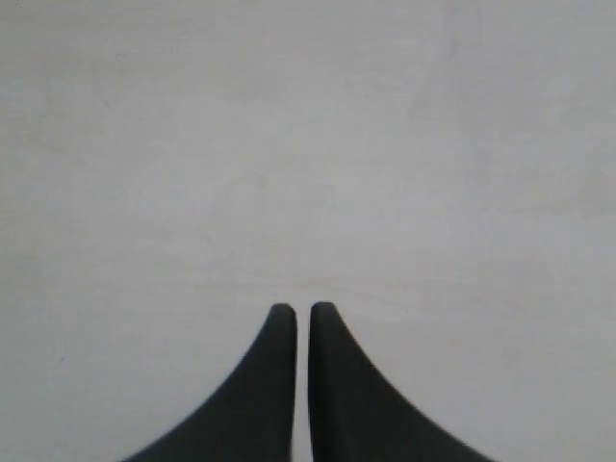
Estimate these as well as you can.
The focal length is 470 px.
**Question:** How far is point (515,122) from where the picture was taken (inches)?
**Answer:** 13.1 in

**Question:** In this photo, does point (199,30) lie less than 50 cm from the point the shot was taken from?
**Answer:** yes

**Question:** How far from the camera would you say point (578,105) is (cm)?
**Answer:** 33.6 cm

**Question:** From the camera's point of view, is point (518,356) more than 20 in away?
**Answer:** no

